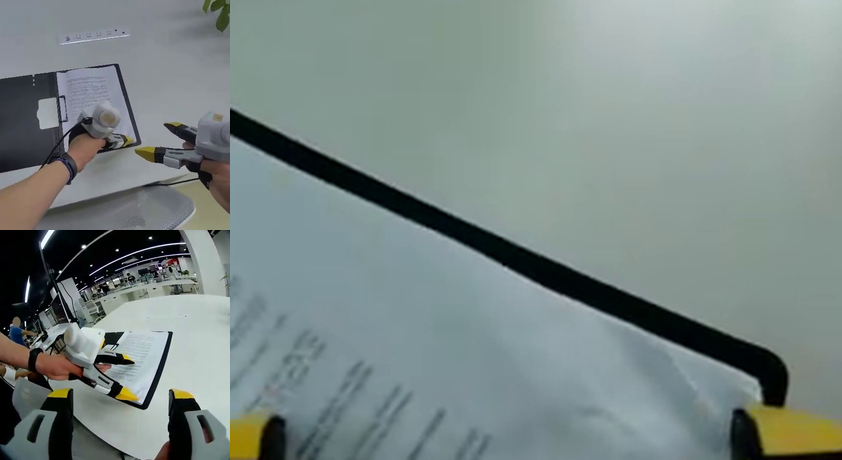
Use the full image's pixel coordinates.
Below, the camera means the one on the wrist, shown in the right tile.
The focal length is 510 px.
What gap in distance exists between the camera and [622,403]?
0.126 m

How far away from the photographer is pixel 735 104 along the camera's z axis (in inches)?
9.18

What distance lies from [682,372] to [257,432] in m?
0.109

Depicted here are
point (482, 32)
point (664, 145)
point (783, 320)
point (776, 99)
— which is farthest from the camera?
point (482, 32)

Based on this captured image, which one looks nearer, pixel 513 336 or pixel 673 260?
pixel 513 336

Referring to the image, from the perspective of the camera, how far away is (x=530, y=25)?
0.892ft

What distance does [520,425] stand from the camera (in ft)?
0.400

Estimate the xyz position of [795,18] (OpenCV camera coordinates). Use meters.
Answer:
(0.195, -0.151, 0.314)

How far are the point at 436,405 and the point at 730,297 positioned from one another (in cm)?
10.2

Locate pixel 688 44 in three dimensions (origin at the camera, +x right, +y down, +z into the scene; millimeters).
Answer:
(89, -106, 269)

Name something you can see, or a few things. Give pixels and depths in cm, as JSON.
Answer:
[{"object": "printed page", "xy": [291, 336], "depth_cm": 13.4}]

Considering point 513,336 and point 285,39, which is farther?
point 285,39

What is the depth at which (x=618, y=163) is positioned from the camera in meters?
0.200

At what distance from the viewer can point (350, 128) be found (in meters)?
0.206

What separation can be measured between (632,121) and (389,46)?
13.6 cm

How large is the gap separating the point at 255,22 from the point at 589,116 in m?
0.229

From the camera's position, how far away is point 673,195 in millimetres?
192

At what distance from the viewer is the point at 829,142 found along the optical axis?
0.220 meters
